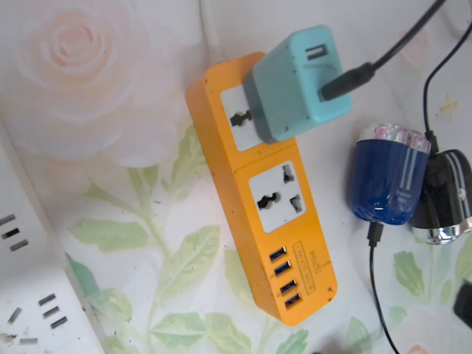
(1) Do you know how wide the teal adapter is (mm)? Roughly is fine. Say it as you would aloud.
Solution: Fifty millimetres.
